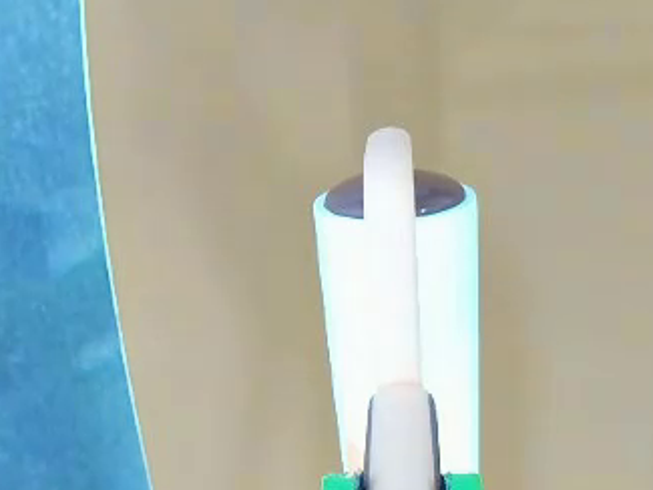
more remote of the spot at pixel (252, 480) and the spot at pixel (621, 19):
spot at pixel (252, 480)
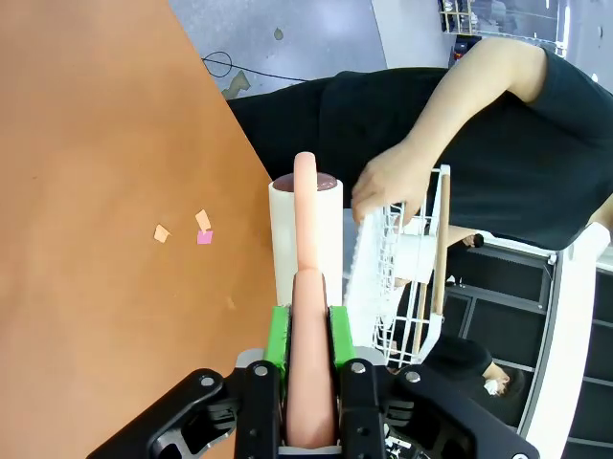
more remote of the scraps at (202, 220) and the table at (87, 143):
scraps
